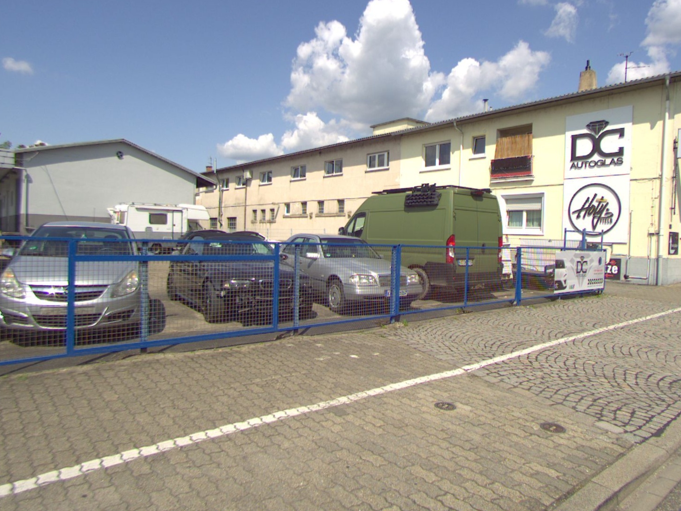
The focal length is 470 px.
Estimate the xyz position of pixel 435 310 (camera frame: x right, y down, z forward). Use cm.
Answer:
(183, 103, 902)

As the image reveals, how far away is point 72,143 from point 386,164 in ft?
64.7

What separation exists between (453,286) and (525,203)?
12319 millimetres

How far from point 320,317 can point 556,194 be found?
15.6 metres

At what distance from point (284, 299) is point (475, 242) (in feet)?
19.1

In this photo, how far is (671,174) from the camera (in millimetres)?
16466

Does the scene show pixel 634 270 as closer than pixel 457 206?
No

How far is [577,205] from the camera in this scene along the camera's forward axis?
62.1 feet

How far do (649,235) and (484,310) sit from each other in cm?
1155

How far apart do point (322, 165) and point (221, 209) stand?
15572mm

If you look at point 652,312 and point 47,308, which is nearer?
point 47,308

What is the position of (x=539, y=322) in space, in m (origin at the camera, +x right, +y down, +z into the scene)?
(3.48, 1.13, 8.16)

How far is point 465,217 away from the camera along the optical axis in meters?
10.4

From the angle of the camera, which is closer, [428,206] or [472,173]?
[428,206]

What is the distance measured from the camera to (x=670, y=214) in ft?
54.2

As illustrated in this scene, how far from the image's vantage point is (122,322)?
18.2 feet

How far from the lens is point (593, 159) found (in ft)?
60.5

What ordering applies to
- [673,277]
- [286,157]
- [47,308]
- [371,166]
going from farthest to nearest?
[286,157]
[371,166]
[673,277]
[47,308]

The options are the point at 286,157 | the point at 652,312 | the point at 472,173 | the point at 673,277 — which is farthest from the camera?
the point at 286,157

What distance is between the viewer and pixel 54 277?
520cm

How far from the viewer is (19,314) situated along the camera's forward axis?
15.9 feet

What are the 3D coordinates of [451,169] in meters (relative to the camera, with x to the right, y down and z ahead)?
(5.70, -4.26, 23.78)

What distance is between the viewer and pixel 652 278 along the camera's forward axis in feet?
55.5
